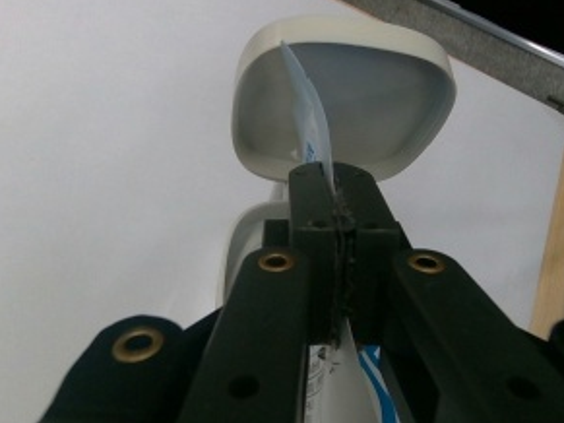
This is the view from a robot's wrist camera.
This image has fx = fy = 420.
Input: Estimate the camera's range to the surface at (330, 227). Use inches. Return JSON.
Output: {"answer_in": 3.4}
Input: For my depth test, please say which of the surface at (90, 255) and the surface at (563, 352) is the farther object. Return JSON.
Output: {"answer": "surface at (90, 255)"}
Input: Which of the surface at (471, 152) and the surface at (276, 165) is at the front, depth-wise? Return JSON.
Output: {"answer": "surface at (276, 165)"}
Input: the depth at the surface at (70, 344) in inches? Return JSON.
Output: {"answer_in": 9.5}
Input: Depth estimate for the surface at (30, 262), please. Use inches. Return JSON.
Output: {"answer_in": 10.1}
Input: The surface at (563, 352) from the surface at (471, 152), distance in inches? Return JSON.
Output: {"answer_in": 12.3}
